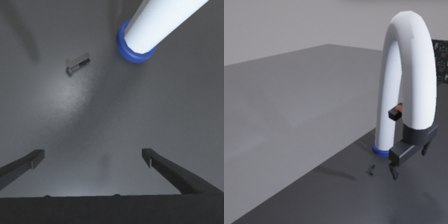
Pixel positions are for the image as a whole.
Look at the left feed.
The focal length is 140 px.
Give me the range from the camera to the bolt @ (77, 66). I'd estimate 25.3 centimeters.
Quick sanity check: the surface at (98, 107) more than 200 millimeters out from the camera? Yep
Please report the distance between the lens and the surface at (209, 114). Around 36.8 centimeters.
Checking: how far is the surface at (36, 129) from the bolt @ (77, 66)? Around 13.2 centimeters.
